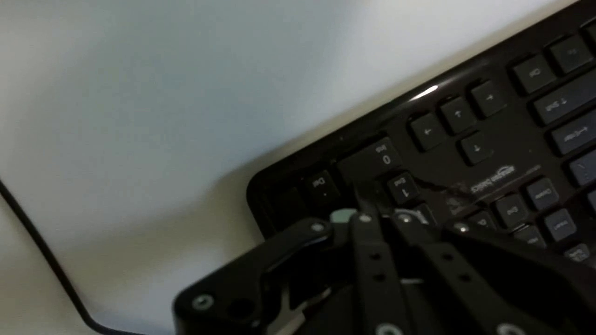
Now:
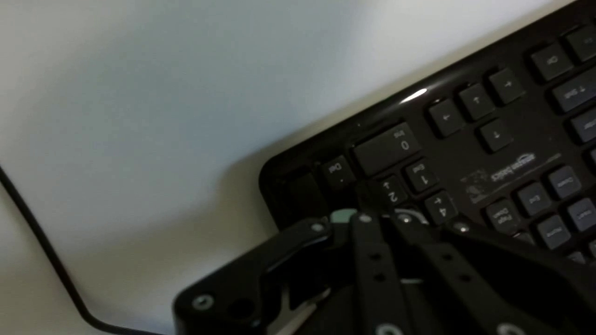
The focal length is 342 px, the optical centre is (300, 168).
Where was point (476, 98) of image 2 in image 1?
[457, 112]
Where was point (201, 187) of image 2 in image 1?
[191, 200]
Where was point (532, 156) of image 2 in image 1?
[512, 168]
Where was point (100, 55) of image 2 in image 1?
[91, 72]
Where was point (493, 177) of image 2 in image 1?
[473, 189]
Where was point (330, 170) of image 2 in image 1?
[314, 184]
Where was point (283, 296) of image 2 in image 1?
on the gripper
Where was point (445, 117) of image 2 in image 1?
[426, 131]
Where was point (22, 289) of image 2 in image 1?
[27, 296]
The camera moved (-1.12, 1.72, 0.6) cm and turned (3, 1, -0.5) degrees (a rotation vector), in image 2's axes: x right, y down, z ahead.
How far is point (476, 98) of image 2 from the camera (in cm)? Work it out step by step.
Match in image 1: (457, 112)
Lens distortion: small
Corrected for the turn = (457, 112) rotated by (-3, -1, 0.5) degrees = (449, 132)
Disparity in y = 132 − 98 = 34 px
Pixels from centre = 132 − 168 = -36 px
Depth = (focal length × move down − pixels from centre × move ahead) / disparity = (342 × 1.72 − (-36) × 0.6) / 34 = (588.24 − (-21.6)) / 34 = 609.84 / 34 = 17.9 cm
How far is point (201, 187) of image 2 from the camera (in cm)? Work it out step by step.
Match in image 1: (191, 200)
Lens distortion: small
Corrected for the turn = (191, 200) rotated by (-3, -1, 0.5) degrees = (183, 217)
Disparity in y = 217 − 187 = 30 px
Pixels from centre = 217 − 168 = 49 px
Depth = (focal length × move down − pixels from centre × move ahead) / disparity = (342 × 1.72 − 49 × 0.6) / 30 = (588.24 − 29.4) / 30 = 558.84 / 30 = 18.6 cm
